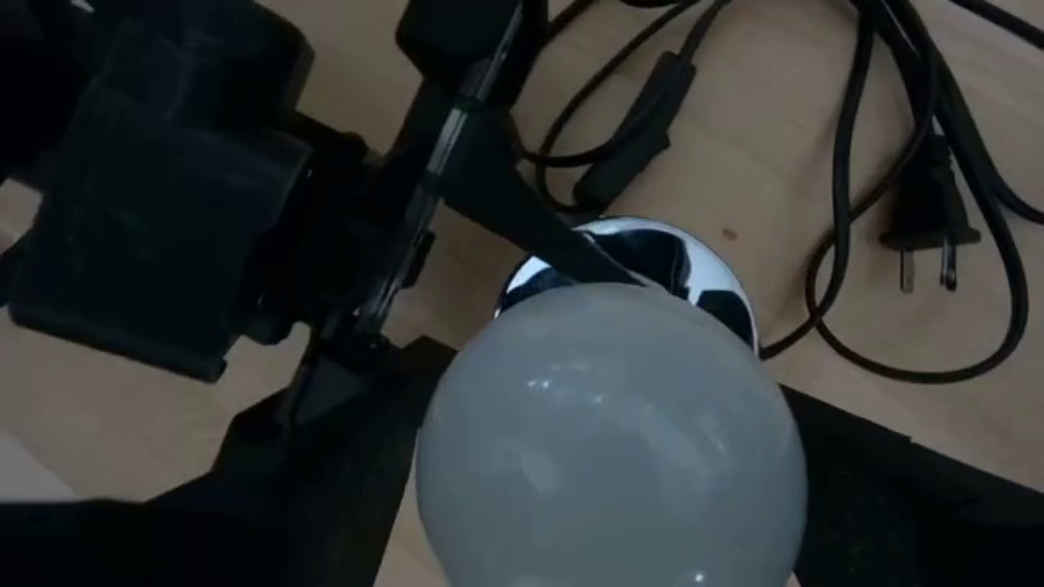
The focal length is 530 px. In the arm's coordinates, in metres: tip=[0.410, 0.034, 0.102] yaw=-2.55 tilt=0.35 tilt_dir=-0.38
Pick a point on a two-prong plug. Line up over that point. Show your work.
Two-prong plug: pixel (922, 245)
Where the gripper would land: (576, 386)
Offset right in the image ~ 0.114 m
Offset up in the image ~ 0.031 m
Image right, in the arm's axes = (cos(yaw), sin(yaw)) = (cos(-2.55), sin(-2.55)) = (-0.830, -0.558)
Image up, in the arm's axes = (-sin(yaw), cos(yaw)) = (0.558, -0.830)
Move = offset right * image right + offset up * image up = 0.114 * (-0.830, -0.558) + 0.031 * (0.558, -0.830) = (-0.077, -0.089) m
New position = tip + move = (0.410, 0.034) + (-0.077, -0.089) = (0.333, -0.055) m
Distance to move = sqrt((-0.077)**2 + (-0.089)**2) = 0.118 m
Lined up to begin with (within 0.02 m)? 0.118 >= 0.02, so no
